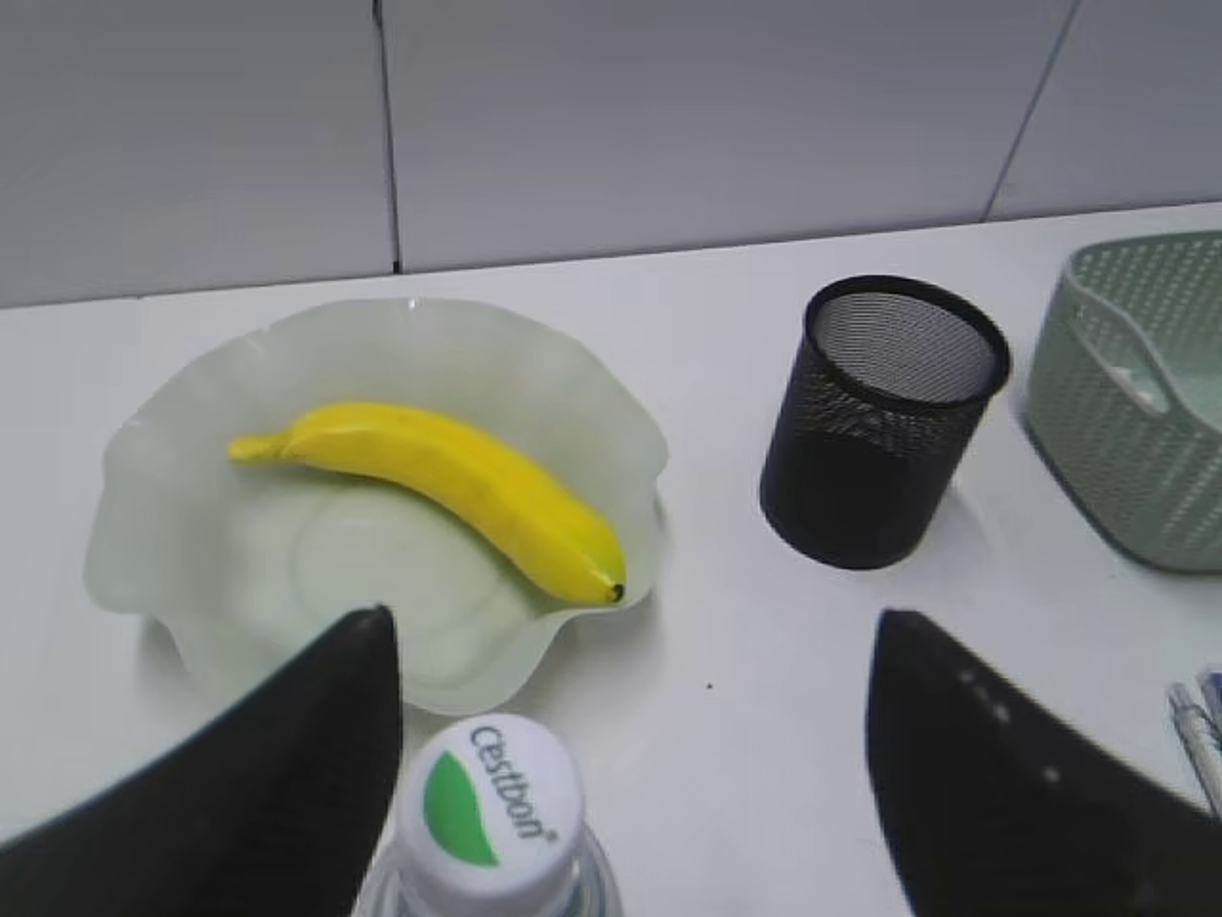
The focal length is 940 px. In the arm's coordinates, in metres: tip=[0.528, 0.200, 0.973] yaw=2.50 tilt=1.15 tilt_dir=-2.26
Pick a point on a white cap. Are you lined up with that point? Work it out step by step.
White cap: pixel (491, 810)
Going straight down, the gripper lands at: (598, 834)
Offset right in the image ≈ -0.018 m
Offset up in the image ≈ 0.003 m
Image right, in the arm's axes = (cos(yaw), sin(yaw)) = (cos(2.50), sin(2.50)) = (-0.801, 0.598)
Image up, in the arm's axes = (-sin(yaw), cos(yaw)) = (-0.598, -0.801)
Move = offset right × image right + offset up × image up = -0.018 × (-0.801, 0.598) + 0.003 × (-0.598, -0.801) = (0.013, -0.013) m
Target = tip + move = (0.528, 0.200) + (0.013, -0.013) = (0.541, 0.187) m
Length of the move = √(0.013² + (-0.013)²) = 0.018 m
Lined up (within 0.02 m)? 0.018 < 0.02, so yes
